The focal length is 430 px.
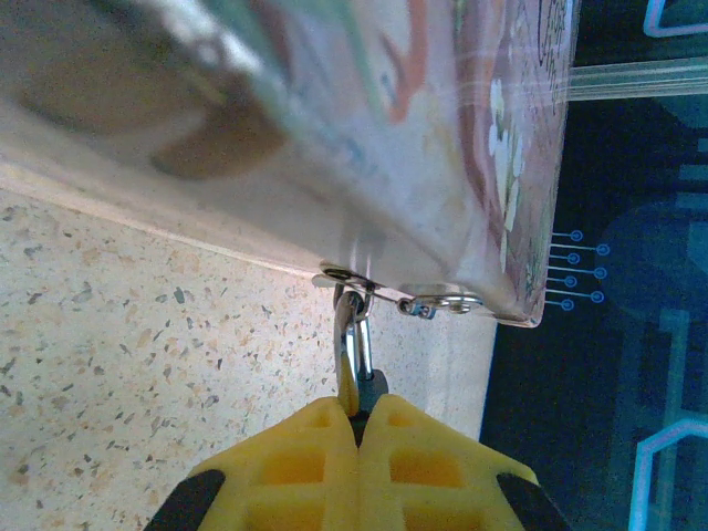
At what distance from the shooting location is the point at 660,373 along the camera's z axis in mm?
592

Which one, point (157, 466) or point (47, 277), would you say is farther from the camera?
point (157, 466)

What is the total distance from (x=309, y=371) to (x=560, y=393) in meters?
0.578

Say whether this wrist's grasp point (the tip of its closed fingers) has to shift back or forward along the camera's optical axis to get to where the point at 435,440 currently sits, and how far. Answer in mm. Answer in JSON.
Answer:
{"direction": "back", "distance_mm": 22}

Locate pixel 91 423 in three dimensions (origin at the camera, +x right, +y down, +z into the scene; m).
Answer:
(-0.063, 0.038, 0.103)

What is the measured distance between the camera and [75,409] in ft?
0.325

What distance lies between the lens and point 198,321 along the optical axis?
12.9 centimetres

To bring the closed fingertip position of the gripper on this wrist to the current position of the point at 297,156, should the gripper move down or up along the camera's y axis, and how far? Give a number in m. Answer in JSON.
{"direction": "up", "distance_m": 0.047}

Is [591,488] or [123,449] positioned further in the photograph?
[591,488]

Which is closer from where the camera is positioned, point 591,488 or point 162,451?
point 162,451

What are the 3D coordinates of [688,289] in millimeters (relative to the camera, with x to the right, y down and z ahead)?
(470, 34, 598)

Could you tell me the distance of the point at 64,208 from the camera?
0.302ft

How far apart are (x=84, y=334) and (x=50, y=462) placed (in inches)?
1.14

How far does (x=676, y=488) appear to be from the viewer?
0.560m

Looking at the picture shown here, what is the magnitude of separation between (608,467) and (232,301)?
66.1cm

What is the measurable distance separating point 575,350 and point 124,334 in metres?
0.673

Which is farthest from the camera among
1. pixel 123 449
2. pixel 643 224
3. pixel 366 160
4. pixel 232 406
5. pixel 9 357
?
pixel 643 224

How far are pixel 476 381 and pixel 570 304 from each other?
0.744 ft

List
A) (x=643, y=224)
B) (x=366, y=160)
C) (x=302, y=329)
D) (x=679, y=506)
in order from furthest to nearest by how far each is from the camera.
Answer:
1. (x=643, y=224)
2. (x=679, y=506)
3. (x=302, y=329)
4. (x=366, y=160)

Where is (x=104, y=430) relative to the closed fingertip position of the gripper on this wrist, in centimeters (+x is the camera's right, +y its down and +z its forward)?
(-6.3, 0.7, 1.3)

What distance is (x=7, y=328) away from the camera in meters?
0.085

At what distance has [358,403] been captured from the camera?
8.3cm

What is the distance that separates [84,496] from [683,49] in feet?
2.696

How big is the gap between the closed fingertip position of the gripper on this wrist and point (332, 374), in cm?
11.6

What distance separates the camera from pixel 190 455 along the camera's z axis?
133 mm

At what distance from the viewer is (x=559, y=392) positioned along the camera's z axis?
0.642 metres

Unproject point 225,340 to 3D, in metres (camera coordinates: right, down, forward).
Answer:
(-0.042, 0.025, 0.140)
